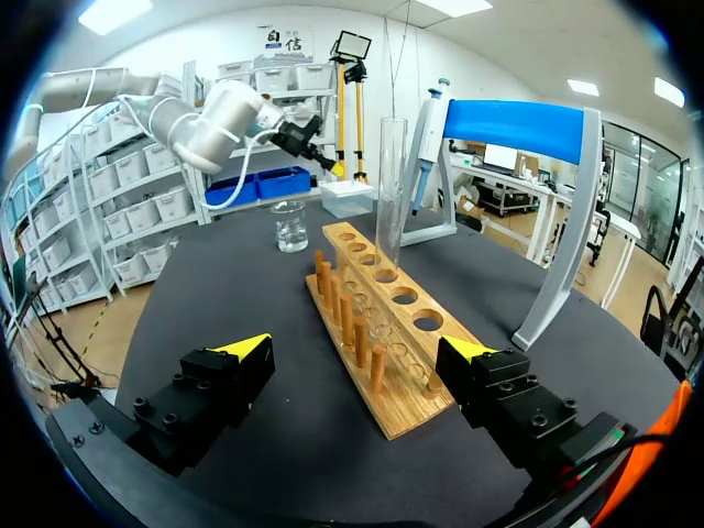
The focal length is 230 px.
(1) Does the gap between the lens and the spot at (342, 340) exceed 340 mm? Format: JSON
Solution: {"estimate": false}
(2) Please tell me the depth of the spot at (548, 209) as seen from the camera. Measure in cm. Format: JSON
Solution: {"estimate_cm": 122.2}
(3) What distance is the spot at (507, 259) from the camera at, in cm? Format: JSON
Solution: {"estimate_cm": 37.2}
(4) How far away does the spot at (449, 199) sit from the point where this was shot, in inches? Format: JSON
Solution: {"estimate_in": 17.1}
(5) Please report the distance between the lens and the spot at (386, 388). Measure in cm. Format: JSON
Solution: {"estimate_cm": 17.3}
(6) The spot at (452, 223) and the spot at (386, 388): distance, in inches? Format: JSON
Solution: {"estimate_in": 15.4}
